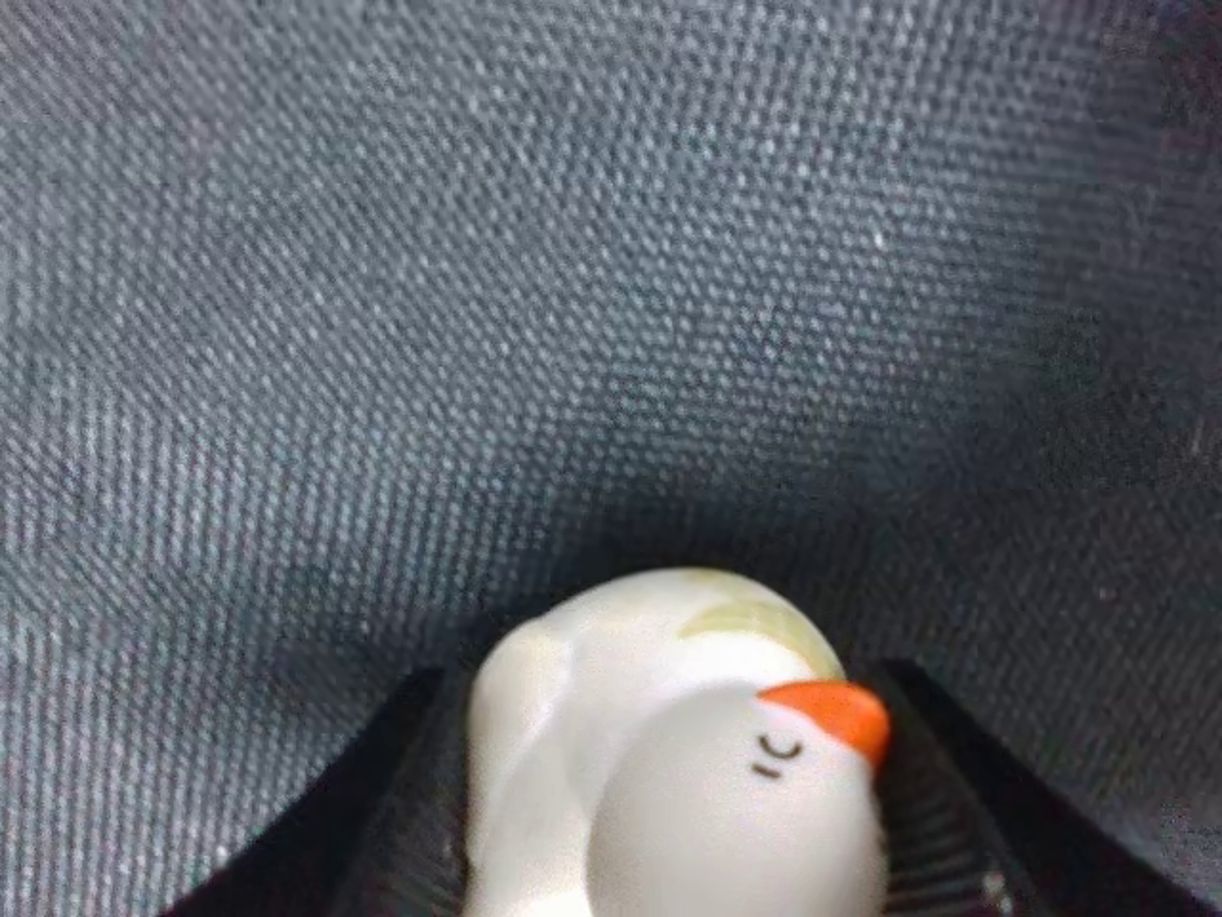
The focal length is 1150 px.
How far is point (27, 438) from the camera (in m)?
0.12
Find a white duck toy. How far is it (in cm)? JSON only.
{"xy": [676, 746], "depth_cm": 10.0}
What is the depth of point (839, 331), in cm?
12.0
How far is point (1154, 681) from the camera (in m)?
0.14
